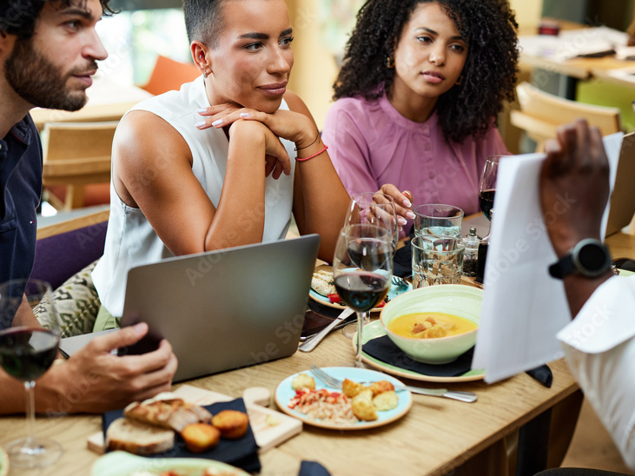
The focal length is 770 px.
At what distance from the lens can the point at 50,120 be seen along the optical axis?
3.15m

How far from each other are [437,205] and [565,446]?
3.18ft

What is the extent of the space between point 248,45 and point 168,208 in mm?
410

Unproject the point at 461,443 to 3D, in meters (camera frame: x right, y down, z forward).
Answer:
(0.20, 0.29, 1.09)

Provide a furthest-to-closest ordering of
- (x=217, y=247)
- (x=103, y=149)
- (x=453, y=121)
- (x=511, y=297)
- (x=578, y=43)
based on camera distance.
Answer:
(x=578, y=43)
(x=103, y=149)
(x=453, y=121)
(x=217, y=247)
(x=511, y=297)

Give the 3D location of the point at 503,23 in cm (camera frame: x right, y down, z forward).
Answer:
(58, -67, 239)

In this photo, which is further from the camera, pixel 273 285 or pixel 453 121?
pixel 453 121

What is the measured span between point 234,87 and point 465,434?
0.99 meters

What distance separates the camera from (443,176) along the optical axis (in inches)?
93.9

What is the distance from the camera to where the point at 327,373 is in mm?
1253

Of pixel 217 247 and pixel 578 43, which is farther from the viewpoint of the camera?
pixel 578 43

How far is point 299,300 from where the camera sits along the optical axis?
129cm

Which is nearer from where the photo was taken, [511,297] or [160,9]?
[511,297]

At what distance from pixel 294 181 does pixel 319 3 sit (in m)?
4.47

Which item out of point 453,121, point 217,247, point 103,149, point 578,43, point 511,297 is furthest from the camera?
point 578,43

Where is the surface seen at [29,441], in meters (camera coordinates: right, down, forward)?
(-0.39, 0.28, 1.05)

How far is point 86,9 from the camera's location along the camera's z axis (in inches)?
51.5

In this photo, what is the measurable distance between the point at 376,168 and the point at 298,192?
1.57 ft

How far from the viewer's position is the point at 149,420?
3.44ft

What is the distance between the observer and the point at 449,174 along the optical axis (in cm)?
239

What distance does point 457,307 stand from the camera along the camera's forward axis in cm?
142

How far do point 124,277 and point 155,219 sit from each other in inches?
7.3

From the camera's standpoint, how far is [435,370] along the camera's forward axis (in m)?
1.27
